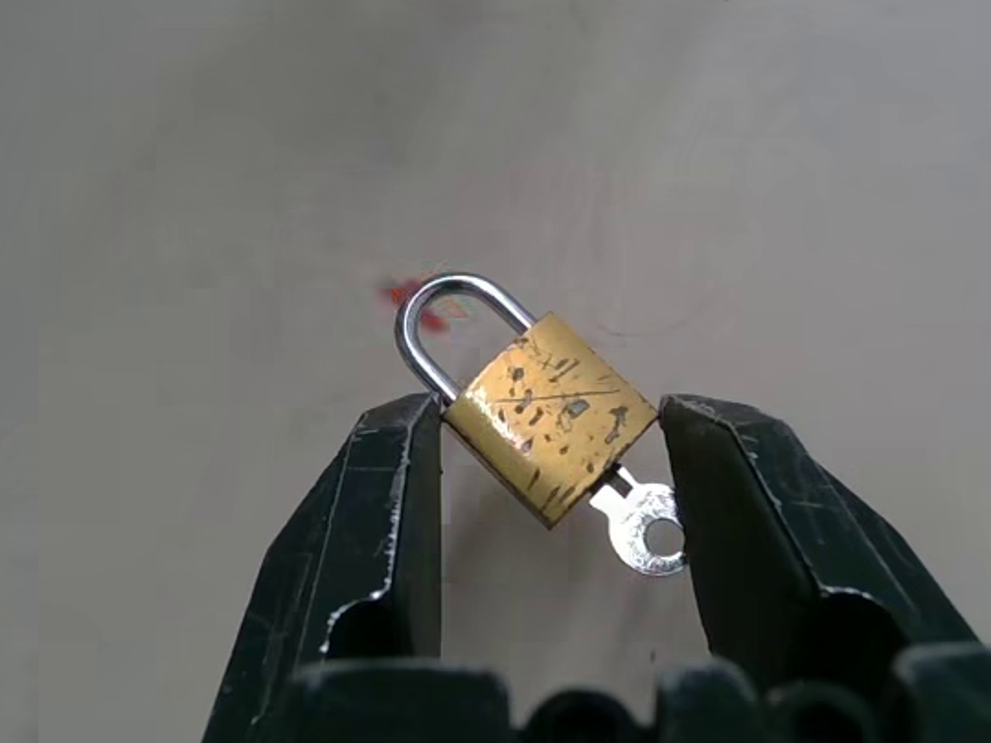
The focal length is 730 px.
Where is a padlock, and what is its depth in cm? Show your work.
Pixel: (548, 414)
Edge pixels: (498, 478), (609, 368)
Apparent span = sqrt((609 - 498)^2 + (478 - 368)^2) = 156 px
Real span: about 2.3 cm
Distance = focal length * real span / apparent span = 730 * 2.3 / 156 = 10.8 cm
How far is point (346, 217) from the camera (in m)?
0.140
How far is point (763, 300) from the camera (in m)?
0.140
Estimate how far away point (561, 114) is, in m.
0.155
